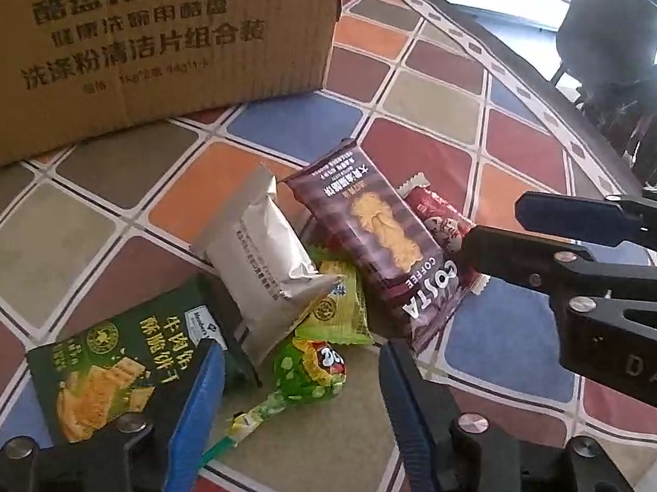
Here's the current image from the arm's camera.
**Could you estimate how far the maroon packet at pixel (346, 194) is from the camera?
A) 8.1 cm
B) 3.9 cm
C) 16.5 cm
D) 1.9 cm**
C)

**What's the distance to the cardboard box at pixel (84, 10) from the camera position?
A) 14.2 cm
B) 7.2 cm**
A)

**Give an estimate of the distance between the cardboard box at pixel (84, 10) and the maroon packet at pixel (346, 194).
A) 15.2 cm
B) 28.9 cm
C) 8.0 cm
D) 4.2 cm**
A)

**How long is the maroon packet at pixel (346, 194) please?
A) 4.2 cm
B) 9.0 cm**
B)

